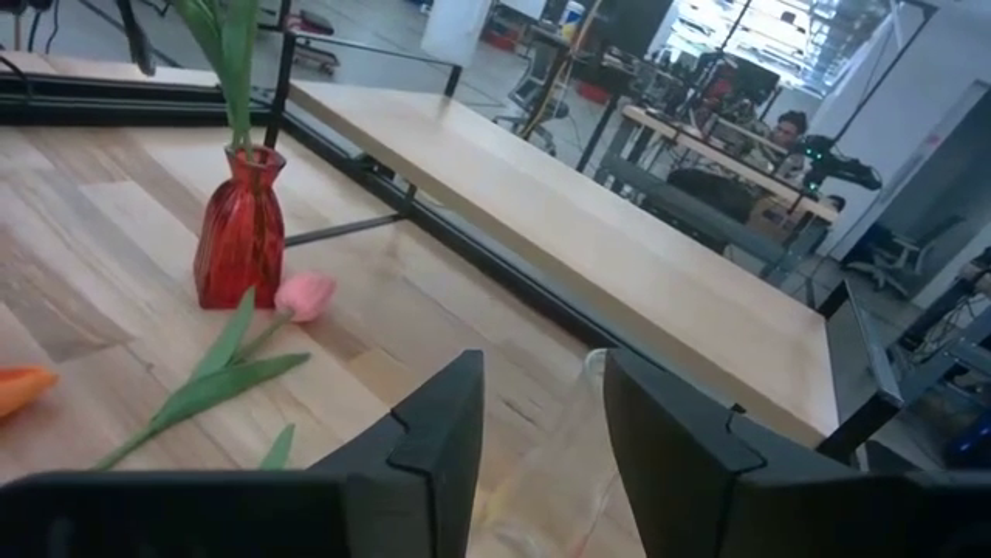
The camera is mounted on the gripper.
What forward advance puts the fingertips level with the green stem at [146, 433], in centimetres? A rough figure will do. 12
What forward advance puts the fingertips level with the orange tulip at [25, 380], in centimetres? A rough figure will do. 11
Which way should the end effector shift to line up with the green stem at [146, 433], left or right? left
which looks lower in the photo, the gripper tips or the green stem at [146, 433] The green stem at [146, 433]
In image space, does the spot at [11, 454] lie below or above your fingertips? Below
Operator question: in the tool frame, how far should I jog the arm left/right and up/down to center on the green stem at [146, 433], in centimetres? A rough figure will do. left by 19; down by 11
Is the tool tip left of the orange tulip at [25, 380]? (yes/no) No
